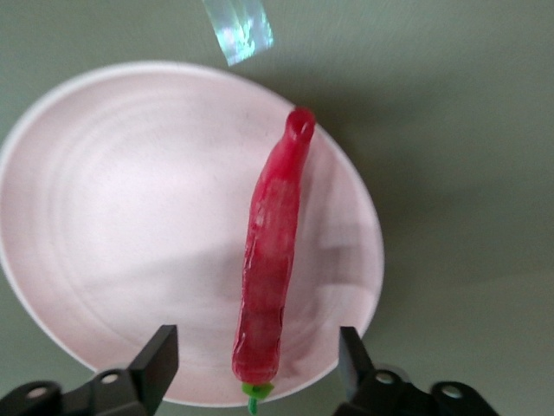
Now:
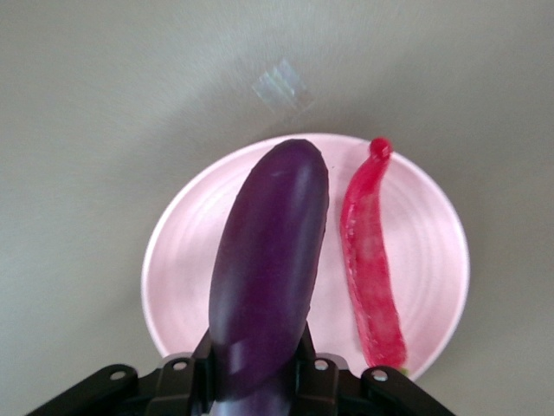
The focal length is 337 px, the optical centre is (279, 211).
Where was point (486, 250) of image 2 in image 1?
[413, 297]
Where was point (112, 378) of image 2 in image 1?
on the gripper
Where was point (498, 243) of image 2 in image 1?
[429, 296]
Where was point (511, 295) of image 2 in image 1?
[420, 355]
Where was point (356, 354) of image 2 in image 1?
[230, 349]
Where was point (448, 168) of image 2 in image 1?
[407, 191]
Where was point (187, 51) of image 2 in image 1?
out of view
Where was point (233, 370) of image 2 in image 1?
moved
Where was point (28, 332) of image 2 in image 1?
out of view
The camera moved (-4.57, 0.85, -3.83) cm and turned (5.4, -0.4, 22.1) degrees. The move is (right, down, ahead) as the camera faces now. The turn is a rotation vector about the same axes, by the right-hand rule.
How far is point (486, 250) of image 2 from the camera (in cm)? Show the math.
Same point in image 1: (413, 297)
Lens distortion: small
With the camera's turn undone = (413, 297) rotated by (-5.4, 0.4, -22.1) degrees = (448, 272)
Parallax in x = 448 - 486 = -38 px
Pixels from centre = 448 - 279 = 169 px
Depth = (focal length * move right - pixels from centre * move ahead) / parallax = (337 * (-4.57) - 169 * (-3.83)) / (-38) = (-1540.09 - (-647.27)) / (-38) = -892.82 / (-38) = 23.5 cm
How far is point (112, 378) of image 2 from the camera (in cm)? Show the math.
Same point in image 1: it moves with the camera, so can't triangulate
Depth ≈ 10.6 cm
